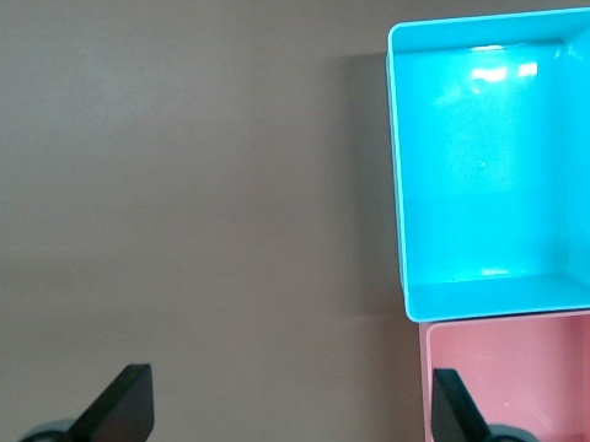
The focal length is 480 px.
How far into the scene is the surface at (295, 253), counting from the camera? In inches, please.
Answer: It's roughly 24.4 inches from the lens.
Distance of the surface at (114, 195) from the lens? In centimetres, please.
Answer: Approximately 62.6 centimetres.
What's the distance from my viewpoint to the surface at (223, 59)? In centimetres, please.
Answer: Close to 59.0 centimetres.
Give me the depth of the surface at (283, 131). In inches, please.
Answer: The surface at (283, 131) sits about 23.5 inches away.
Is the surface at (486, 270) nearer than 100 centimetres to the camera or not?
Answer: yes
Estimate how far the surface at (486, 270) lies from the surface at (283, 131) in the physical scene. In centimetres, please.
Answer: About 31.6 centimetres, straight-line.
